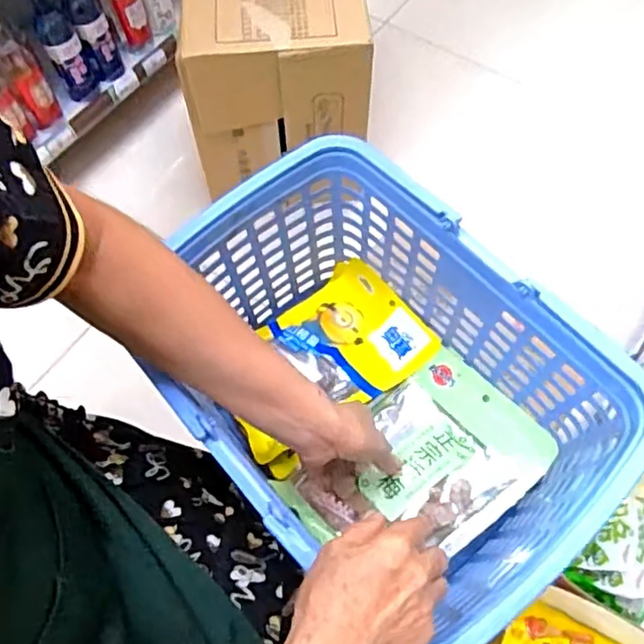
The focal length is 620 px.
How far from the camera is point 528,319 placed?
523mm

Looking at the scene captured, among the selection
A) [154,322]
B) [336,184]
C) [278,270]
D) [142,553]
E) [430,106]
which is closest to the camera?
[154,322]

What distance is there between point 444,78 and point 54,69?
1075 millimetres

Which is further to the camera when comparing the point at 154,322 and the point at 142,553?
the point at 142,553

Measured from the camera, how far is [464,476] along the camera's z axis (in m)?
0.623

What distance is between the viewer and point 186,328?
1.401ft

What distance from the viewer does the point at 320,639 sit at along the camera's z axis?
0.359 meters

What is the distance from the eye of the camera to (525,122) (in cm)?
183.7

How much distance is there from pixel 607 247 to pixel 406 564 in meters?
1.702

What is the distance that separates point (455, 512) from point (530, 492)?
7.5 centimetres

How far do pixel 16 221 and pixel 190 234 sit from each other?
27.8cm

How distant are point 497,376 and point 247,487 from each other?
29.5 cm

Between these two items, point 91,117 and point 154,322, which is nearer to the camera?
point 154,322

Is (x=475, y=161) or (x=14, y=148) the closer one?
(x=14, y=148)

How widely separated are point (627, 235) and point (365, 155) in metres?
1.522

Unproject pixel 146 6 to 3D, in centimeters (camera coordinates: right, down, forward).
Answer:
(-37.9, -68.1, 134.3)

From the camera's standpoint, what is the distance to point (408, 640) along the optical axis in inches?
15.17

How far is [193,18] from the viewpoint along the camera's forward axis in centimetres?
104.9

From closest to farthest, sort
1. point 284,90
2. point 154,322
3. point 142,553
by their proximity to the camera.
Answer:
point 154,322
point 142,553
point 284,90

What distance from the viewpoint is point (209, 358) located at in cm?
44.9

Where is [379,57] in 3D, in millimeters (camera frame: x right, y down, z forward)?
(161, -746, 1756)

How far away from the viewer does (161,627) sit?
0.452 meters

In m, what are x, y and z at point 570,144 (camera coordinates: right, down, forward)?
(0.735, -0.526, 1.839)
